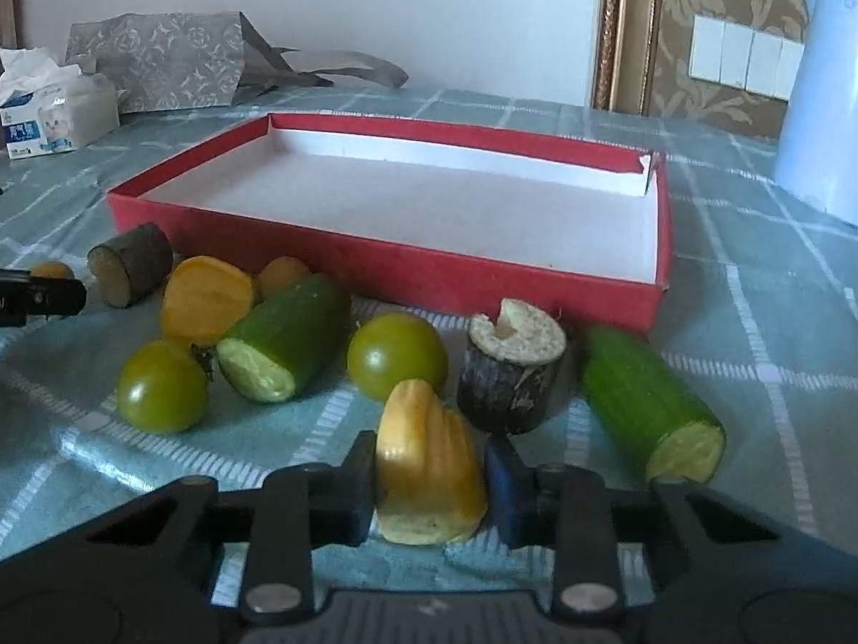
Query: If a marble started at the light blue kettle and rolled straight toward the left edge of the photo, would it cross the photo's centre line?
Result: yes
Query: To approach the light blue kettle, should a gripper at the image's centre head left or right in the picture?
Result: right
Query: If this photo were flipped upside down, would the light blue kettle appear below the cut stub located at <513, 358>?
Result: yes
Query: Which of the light blue kettle or the cut stub could the wrist camera touch with a shorter straight move?
Result: the cut stub
Query: Scanning upward from the bottom edge of the image, which of the green fruit located at <393, 348> or the light blue kettle do you hit last?
Result: the light blue kettle
